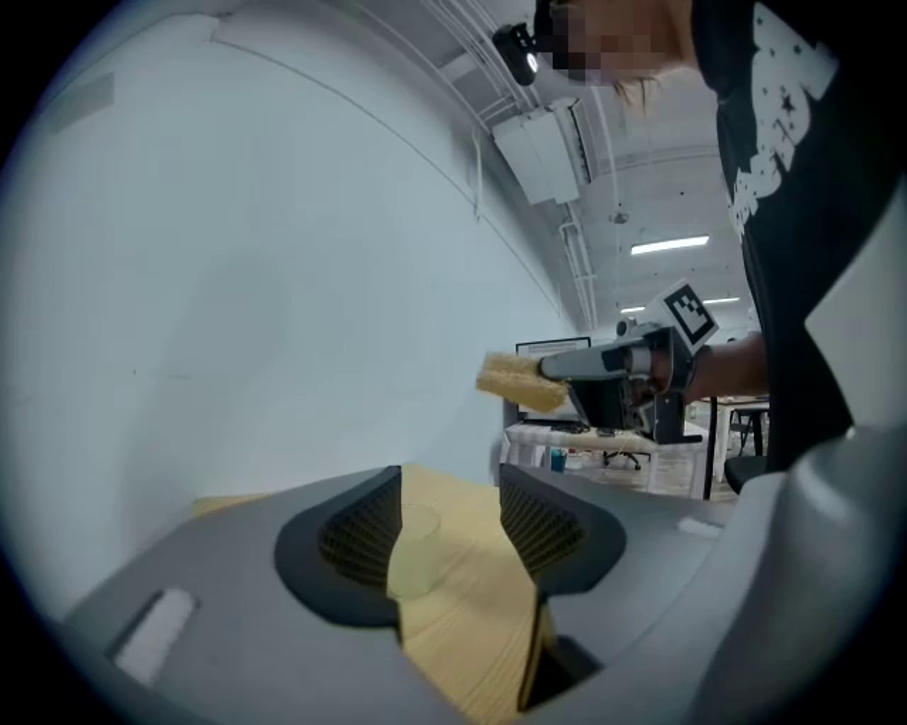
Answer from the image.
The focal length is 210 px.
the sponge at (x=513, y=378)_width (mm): 47
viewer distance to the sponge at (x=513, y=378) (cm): 19.8
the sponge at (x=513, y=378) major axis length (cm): 8.4
